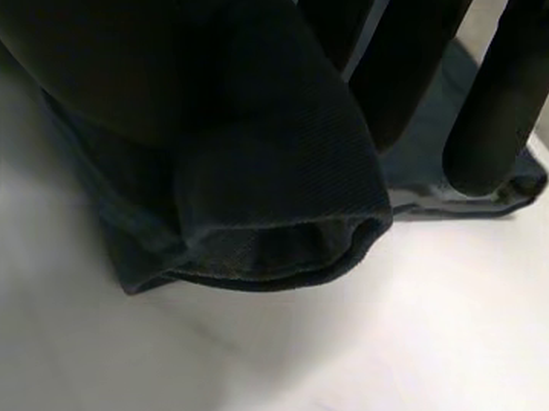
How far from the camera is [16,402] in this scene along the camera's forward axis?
0.422 ft

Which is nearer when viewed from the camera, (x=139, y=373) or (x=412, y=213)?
(x=139, y=373)

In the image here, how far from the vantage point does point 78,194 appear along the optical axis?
0.549ft

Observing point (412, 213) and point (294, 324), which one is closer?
point (294, 324)

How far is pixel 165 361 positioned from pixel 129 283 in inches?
0.86

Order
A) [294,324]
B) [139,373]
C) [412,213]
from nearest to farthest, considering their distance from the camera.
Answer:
[139,373] → [294,324] → [412,213]

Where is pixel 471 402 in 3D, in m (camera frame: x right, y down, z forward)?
(0.074, 0.074, 0.227)

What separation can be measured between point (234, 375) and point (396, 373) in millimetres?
70

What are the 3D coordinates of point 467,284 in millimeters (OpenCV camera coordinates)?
(91, 37, 284)

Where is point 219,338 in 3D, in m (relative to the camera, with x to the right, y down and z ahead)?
(-0.015, 0.037, 0.171)

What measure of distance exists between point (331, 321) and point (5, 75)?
0.421 ft

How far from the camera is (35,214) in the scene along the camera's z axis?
0.16m

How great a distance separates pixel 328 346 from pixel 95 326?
3.12 inches

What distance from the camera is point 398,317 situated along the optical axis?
232mm

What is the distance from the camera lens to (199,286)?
0.18 m

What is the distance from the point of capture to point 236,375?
0.550 ft

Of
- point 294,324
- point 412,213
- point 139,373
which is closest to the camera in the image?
point 139,373

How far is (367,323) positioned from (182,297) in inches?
3.03

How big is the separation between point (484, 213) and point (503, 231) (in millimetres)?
26

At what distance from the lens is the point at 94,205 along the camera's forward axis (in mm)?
165

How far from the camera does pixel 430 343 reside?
235mm

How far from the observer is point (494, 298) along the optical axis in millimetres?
293
